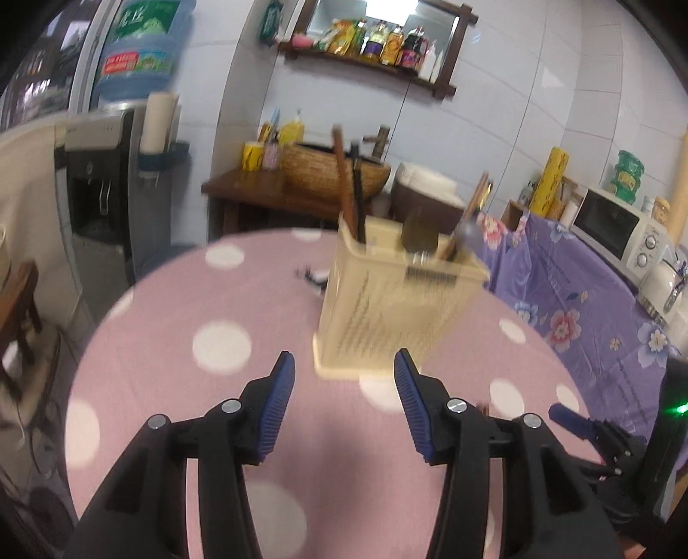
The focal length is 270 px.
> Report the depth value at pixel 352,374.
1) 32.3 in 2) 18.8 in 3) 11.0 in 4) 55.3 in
3
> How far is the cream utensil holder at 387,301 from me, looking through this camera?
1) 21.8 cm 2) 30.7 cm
1
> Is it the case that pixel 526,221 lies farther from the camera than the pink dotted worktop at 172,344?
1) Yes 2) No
1
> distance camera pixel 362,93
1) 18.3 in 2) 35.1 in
2
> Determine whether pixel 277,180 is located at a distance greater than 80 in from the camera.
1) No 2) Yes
1
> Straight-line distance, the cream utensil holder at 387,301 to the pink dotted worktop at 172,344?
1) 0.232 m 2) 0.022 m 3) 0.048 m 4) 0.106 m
1
